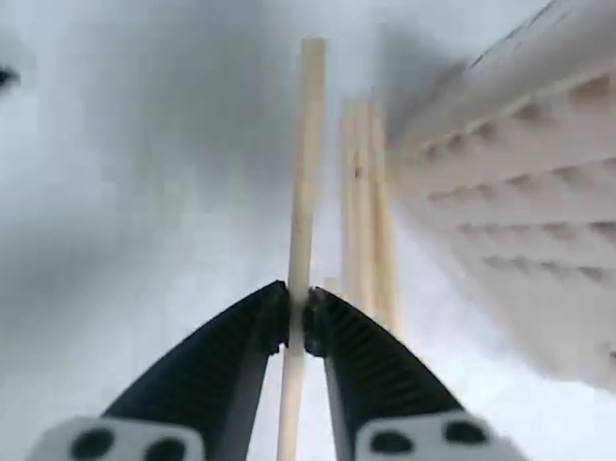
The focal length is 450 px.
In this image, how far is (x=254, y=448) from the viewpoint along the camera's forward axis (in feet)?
0.60

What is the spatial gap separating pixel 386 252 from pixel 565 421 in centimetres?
11.6

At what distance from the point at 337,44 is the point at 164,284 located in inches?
4.63

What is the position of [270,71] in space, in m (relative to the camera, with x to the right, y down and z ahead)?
(-0.015, -0.063, 0.178)

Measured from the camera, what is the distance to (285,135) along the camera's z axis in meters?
0.18

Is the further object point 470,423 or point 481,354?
point 481,354

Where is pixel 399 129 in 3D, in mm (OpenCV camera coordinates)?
(38, -42, 185)

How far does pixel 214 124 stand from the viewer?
176 mm

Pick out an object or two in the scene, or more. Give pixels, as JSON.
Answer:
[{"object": "single chopstick", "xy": [308, 160]}]

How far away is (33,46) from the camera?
0.17 m

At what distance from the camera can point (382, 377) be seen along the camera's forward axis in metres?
0.10

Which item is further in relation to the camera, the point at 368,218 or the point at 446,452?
the point at 368,218

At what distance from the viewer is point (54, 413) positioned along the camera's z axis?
17.1cm

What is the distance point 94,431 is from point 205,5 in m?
0.15

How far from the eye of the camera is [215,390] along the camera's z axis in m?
0.09

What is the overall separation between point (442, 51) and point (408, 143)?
0.164 feet

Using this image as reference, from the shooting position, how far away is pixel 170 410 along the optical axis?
0.284 feet

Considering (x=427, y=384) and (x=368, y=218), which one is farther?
(x=368, y=218)
